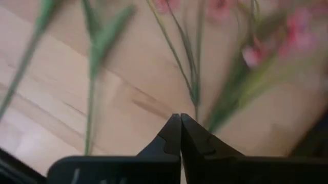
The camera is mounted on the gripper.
**Question:** how far left right up down to get on the single green stem at x=192, y=76
Report lengths in cm. Return JSON. Count right and up as positive.
**Answer:** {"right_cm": 2, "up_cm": 0}

**Question:** Quick check: fingertips to the single green stem at x=192, y=76, along the approach axis, how far? Report lengths in cm. Return JSON.
**Answer:** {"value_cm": 9}

